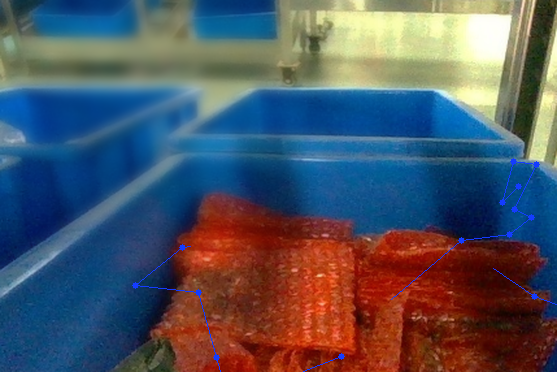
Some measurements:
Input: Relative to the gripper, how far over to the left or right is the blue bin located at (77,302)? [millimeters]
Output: left by 157 millimeters
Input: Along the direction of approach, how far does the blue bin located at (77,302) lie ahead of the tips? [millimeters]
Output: 156 millimeters
